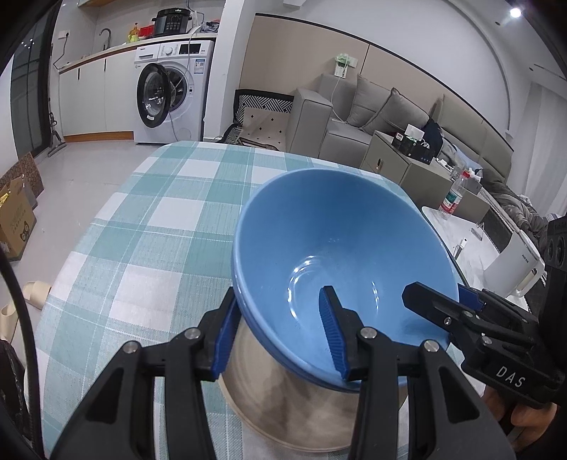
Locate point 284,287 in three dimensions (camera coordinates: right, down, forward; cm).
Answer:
(0.2, 4.1, 16.9)

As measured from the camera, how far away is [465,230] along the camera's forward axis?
0.733 m

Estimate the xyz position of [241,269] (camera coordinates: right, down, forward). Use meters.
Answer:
(-0.020, 0.017, 0.103)

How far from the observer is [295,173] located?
16.6cm

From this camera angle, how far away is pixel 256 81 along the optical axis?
1597 mm

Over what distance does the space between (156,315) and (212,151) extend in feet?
1.357

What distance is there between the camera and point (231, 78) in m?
1.292

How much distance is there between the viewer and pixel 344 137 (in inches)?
48.58

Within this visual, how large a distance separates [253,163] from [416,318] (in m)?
0.436

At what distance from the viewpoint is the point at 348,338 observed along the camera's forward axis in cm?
7.7

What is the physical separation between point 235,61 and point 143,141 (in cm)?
95.7

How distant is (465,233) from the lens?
71.0cm

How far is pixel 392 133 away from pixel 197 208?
1600 millimetres

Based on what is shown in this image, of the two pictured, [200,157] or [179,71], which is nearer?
[200,157]

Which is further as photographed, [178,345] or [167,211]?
[167,211]

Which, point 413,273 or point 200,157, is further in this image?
point 200,157

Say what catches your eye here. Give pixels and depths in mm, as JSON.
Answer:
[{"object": "checked bench", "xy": [149, 226], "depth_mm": 273}, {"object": "cream plate", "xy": [294, 400], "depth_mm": 150}]

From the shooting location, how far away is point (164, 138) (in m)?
1.381
